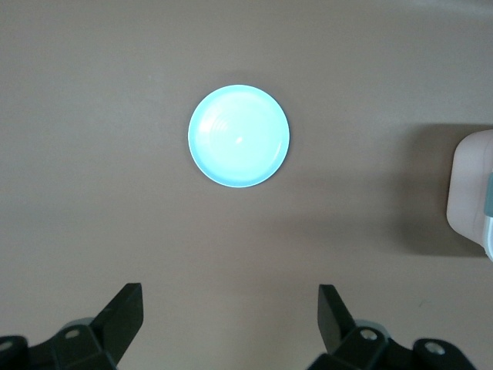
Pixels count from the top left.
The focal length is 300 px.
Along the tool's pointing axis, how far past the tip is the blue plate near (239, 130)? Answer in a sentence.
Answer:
The axial distance from the jaws to the blue plate near (239, 130) is 40.8 cm.
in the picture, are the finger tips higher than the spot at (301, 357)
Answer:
Yes.
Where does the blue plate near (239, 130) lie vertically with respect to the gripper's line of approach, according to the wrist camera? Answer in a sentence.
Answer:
In the gripper's frame, the blue plate near (239, 130) sits relative to its pointing line, up or down, at 13.5 cm up.
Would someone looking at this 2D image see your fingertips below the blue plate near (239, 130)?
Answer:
Yes.
